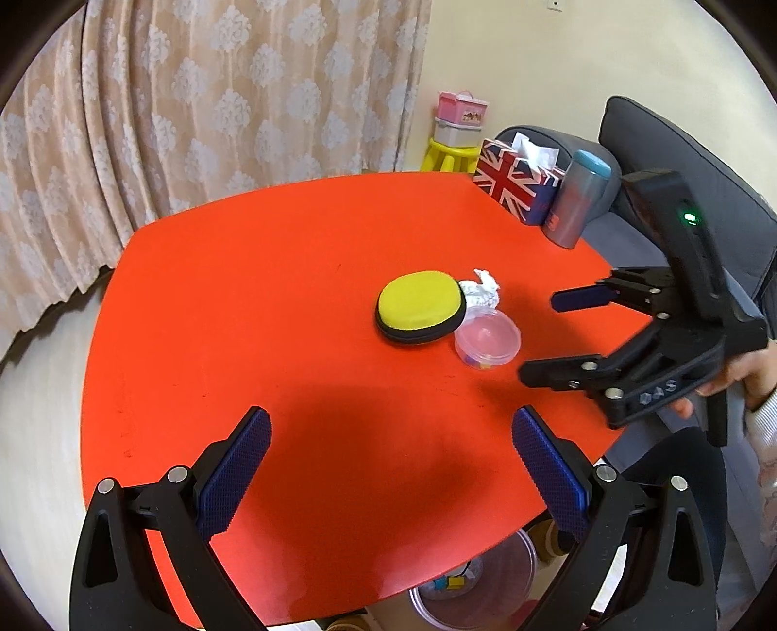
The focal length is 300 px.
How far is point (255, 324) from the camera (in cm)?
24.9
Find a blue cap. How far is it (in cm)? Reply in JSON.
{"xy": [586, 158], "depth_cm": 30.3}
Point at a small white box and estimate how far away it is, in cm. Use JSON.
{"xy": [449, 134], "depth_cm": 123.3}
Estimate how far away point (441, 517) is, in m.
0.17
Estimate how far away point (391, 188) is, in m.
0.45
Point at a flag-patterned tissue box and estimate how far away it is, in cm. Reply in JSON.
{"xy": [527, 191], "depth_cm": 40.4}
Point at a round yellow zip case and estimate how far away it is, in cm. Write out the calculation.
Position in the image: (419, 307)
Edges: (376, 319), (464, 296)
Span in the image = √((464 − 376)² + (319 − 296)²) = 91 px
Actual span ≈ 7.3 cm
Distance = focal length × actual span / span in the image = 300 × 7.3 / 91 = 24.1 cm
